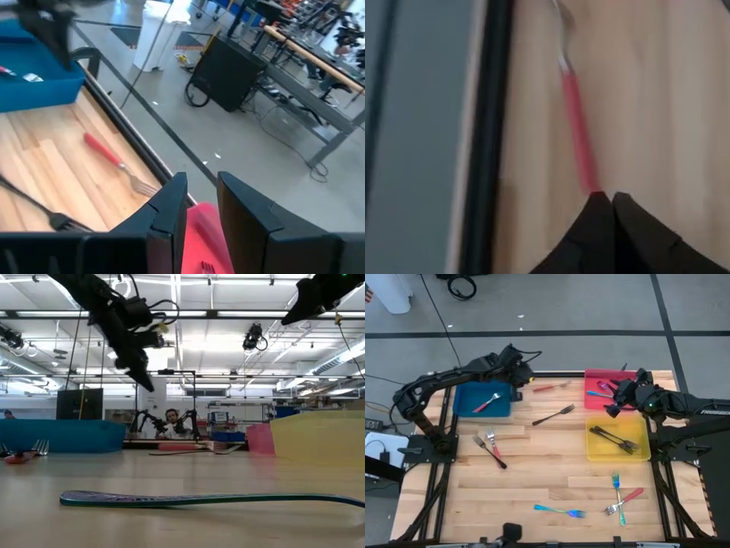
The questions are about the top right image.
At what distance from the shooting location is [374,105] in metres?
1.532

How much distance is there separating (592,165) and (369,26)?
1.662m

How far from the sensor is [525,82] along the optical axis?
0.996 ft

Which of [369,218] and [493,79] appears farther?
[369,218]

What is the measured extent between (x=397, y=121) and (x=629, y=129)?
4.485 feet

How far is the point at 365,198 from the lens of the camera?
1.443 meters

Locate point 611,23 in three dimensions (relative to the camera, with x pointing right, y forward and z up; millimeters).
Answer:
(51, 286, 88)

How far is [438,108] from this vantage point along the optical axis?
1410 mm

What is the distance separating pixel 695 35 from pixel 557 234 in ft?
0.577

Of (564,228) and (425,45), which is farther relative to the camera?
(425,45)

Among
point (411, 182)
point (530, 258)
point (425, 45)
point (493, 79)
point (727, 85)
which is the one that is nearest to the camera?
point (727, 85)

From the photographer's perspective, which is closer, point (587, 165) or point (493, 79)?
point (587, 165)

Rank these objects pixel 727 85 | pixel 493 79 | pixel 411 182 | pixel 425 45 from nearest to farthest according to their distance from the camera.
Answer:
pixel 727 85 → pixel 493 79 → pixel 411 182 → pixel 425 45

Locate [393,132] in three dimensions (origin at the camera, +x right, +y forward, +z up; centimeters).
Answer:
(-58.4, 146.5, 1.6)

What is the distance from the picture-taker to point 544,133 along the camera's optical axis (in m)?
0.286

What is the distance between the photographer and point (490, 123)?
0.949 ft

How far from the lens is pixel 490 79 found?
298mm

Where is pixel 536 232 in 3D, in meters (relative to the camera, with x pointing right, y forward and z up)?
(-0.007, 0.269, -0.071)

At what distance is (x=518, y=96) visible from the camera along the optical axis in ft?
0.994

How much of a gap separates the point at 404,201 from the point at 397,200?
3.2 cm

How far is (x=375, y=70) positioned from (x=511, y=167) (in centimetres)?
147.4

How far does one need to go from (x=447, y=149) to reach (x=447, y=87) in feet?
0.781

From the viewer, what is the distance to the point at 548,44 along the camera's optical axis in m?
0.304
